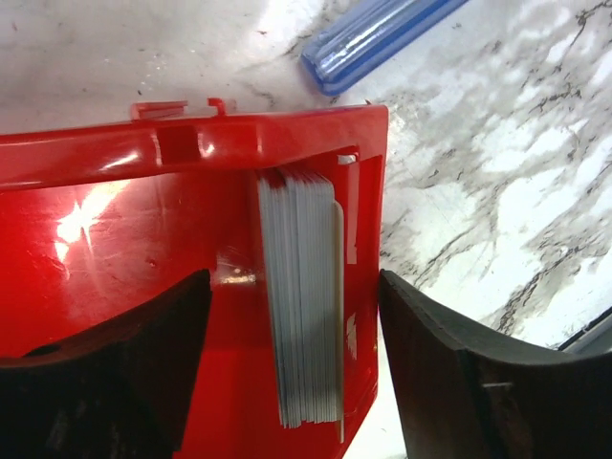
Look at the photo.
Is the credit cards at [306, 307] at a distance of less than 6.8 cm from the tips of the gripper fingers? Yes.
